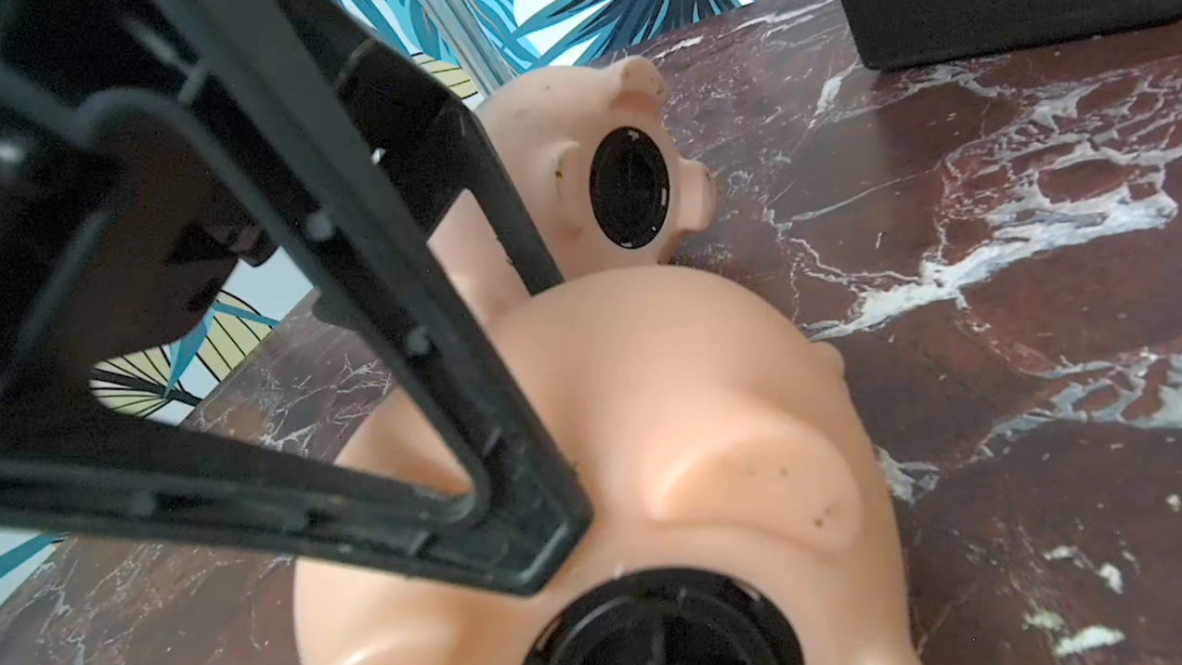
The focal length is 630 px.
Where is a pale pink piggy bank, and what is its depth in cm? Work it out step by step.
Position in the image: (702, 418)
Endpoints: (298, 637), (896, 535)
Span in pixels = sqrt((896 - 298)^2 + (637 - 535)^2) = 607 px
Real span ≈ 9.7 cm
Distance = focal length * real span / span in pixels = 630 * 9.7 / 607 = 10.1 cm
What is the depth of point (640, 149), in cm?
25.4
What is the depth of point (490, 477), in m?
0.079
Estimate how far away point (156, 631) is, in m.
0.312
